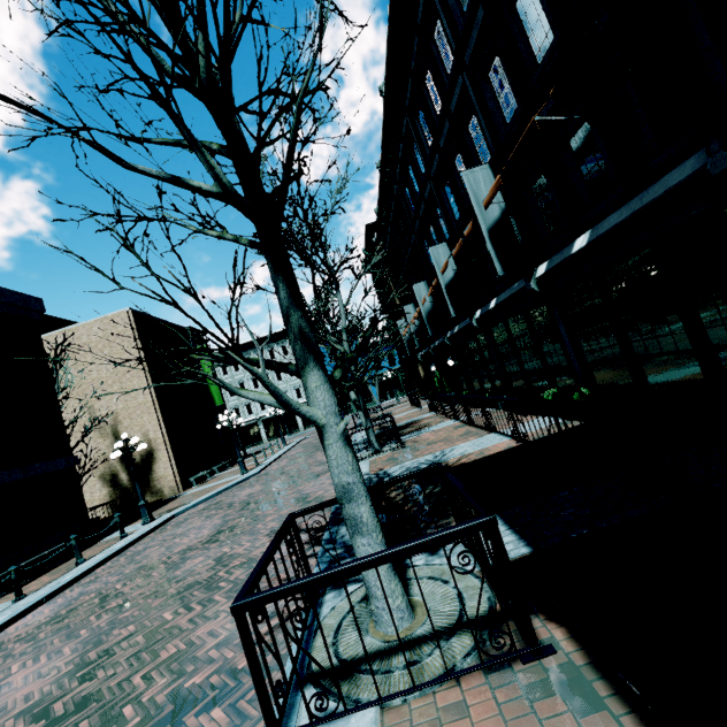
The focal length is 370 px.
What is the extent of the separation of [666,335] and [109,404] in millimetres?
26322

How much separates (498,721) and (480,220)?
9386 mm

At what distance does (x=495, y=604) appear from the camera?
3.34 metres

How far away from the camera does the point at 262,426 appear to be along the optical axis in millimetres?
48103

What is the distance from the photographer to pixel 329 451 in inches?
142

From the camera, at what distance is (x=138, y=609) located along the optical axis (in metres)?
6.44

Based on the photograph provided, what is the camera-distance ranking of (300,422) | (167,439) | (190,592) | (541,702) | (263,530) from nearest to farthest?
(541,702) → (190,592) → (263,530) → (167,439) → (300,422)

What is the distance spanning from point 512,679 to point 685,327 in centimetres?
597

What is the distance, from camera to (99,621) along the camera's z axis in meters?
6.45

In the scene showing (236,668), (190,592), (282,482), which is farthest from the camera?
(282,482)

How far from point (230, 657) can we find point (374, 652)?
198 cm

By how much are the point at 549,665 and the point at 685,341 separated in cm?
582

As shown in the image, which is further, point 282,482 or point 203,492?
point 203,492

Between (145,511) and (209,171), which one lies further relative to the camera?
(145,511)

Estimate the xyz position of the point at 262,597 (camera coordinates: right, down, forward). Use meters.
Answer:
(-0.73, 1.70, 2.66)

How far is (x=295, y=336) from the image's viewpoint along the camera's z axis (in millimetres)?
3834

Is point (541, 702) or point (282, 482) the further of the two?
point (282, 482)

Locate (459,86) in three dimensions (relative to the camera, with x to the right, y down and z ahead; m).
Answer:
(2.65, -7.66, 10.21)

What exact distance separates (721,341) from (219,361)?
23.0 feet

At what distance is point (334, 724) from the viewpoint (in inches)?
105

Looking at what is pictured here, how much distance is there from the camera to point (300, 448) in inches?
1034

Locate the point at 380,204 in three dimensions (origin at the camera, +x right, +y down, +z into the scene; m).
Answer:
(1.04, -10.11, 23.43)

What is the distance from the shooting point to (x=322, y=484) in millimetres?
11565
